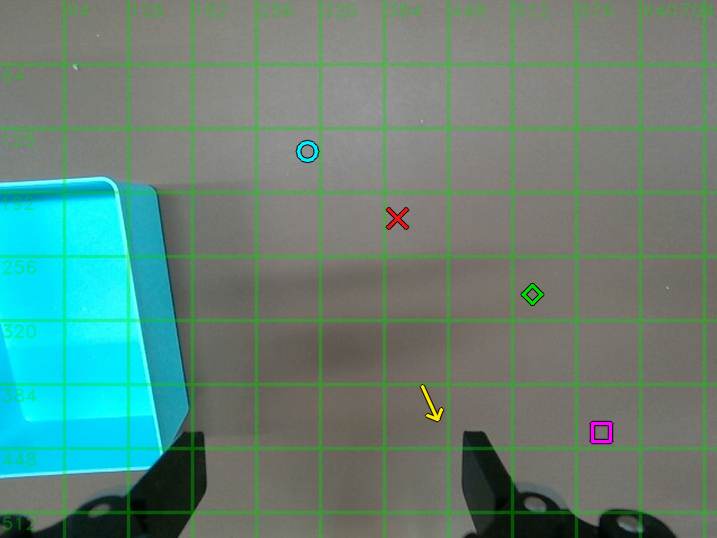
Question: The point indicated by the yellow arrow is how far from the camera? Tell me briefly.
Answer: 58.3 centimeters or so.

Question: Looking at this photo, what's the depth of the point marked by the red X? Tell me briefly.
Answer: 52.4 centimeters from the camera.

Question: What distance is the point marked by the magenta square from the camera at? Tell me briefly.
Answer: 58.5 centimeters or so.

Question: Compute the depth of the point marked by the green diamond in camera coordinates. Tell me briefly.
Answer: Depth: 54.3 centimeters.

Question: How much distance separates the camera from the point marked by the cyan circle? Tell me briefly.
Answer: 50.8 centimeters from the camera.

